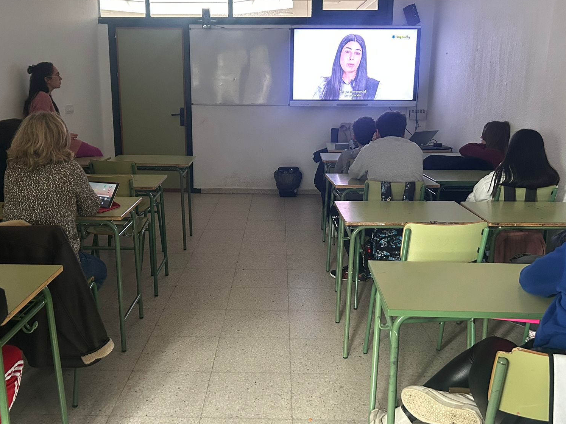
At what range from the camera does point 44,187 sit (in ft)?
7.83

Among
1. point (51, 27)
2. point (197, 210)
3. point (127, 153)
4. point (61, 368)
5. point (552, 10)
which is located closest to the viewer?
point (61, 368)

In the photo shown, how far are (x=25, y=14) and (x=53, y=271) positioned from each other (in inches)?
138

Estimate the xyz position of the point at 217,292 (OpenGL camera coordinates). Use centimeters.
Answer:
(-44, -54, -346)

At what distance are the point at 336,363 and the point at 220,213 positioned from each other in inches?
129

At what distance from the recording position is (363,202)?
9.89 feet

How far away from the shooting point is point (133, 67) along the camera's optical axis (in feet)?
21.2

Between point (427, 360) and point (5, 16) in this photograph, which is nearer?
point (427, 360)

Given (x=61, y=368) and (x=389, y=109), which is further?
(x=389, y=109)

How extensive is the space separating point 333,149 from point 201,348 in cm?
333

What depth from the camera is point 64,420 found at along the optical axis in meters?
1.94

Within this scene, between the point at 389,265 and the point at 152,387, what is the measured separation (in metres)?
1.24

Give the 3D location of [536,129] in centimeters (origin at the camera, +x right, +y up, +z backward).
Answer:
(185, 61, -384)

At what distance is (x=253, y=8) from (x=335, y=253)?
3.53 m

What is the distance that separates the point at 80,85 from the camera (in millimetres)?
5748

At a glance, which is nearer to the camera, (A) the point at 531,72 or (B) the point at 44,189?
(B) the point at 44,189

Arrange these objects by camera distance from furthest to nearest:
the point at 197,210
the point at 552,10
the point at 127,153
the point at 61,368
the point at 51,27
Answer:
the point at 127,153, the point at 197,210, the point at 51,27, the point at 552,10, the point at 61,368

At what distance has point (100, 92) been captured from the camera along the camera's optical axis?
6485mm

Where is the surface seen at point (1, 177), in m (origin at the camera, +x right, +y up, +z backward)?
(-1.69, 0.21, -3.04)

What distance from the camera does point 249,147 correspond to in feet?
22.1

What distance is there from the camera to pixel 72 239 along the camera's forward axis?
2.48 metres

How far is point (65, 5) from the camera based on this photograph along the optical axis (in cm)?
528

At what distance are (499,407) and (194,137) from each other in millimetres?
5832
